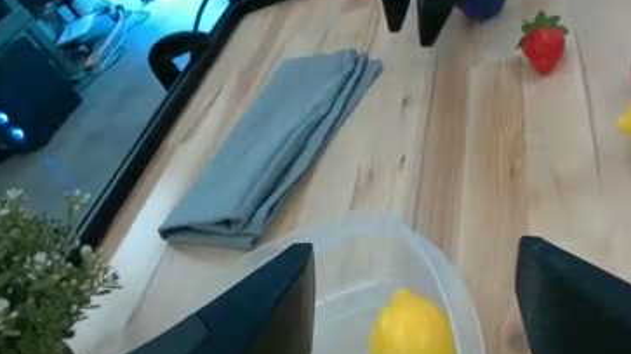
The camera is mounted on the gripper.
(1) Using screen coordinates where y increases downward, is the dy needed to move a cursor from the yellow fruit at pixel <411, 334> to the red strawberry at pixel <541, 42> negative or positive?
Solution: negative
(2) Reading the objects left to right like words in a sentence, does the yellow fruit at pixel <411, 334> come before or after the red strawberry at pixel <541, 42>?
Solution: before
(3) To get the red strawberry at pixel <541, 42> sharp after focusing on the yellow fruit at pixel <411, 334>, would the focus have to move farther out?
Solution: yes
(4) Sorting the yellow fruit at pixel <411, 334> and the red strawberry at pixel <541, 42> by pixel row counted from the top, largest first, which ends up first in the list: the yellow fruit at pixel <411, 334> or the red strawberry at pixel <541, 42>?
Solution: the yellow fruit
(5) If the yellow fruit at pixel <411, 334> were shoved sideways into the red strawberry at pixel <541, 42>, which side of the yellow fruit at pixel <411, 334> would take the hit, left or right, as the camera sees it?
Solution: right
